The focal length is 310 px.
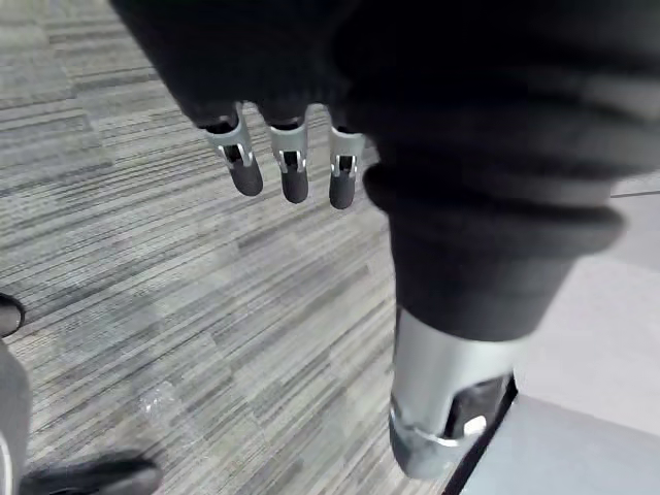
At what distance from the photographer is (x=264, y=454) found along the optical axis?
2.079 feet

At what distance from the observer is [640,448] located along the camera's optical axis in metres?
0.961

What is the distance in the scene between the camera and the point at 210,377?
22.30 inches

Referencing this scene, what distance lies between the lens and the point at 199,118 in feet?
0.295

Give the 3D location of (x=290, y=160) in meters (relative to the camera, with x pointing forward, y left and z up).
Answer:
(0.161, 0.025, 0.050)

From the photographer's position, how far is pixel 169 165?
20.72 inches

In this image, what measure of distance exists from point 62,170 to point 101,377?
30.6cm

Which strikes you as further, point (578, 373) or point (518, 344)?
point (578, 373)

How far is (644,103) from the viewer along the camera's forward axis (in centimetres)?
5.2

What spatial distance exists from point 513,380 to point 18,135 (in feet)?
5.474

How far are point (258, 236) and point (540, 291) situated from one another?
23.68 inches

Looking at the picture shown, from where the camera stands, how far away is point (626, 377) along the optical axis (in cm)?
101.2

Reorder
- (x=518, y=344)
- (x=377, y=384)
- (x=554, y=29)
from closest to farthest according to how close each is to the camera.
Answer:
(x=554, y=29) < (x=518, y=344) < (x=377, y=384)

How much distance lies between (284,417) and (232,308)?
26.6 centimetres

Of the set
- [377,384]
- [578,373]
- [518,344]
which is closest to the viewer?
[518,344]

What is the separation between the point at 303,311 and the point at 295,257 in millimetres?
125

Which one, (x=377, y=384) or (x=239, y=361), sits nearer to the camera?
(x=239, y=361)

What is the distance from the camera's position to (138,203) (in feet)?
1.635

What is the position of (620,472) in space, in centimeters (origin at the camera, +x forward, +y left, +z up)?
(92.9, -85.7, -65.4)

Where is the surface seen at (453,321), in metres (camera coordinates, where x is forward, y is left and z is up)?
(0.079, -0.029, -0.016)

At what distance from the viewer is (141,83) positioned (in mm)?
502

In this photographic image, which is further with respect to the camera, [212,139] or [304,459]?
[304,459]

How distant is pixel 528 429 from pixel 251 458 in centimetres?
105.9
